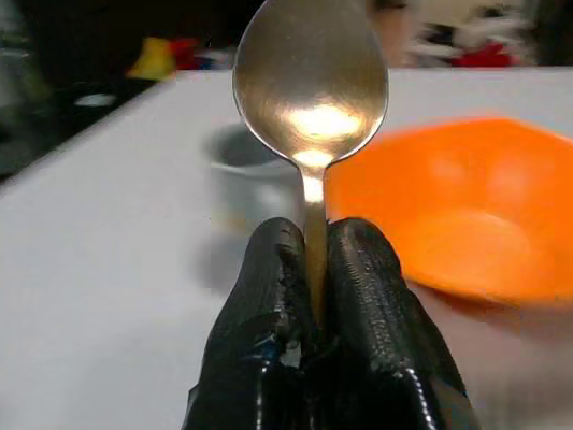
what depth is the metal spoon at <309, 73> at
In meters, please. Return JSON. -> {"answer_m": 0.123}
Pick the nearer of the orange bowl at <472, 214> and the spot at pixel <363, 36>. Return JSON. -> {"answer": "spot at pixel <363, 36>"}
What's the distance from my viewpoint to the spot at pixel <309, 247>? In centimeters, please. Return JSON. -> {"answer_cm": 9.8}
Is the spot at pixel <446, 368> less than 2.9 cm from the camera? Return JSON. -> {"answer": false}
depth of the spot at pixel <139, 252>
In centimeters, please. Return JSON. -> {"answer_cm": 34.7}
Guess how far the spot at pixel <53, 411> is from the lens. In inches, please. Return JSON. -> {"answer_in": 9.5}
